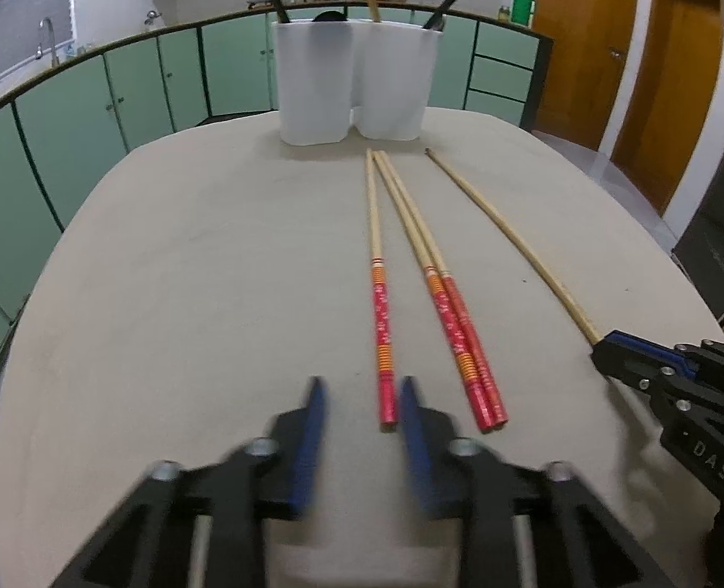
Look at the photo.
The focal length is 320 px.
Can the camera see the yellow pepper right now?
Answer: no
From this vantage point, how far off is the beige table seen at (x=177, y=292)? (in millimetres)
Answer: approx. 156mm
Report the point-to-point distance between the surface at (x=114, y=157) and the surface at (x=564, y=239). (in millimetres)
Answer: approx. 1636mm
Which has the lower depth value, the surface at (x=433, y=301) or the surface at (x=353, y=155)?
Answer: the surface at (x=433, y=301)
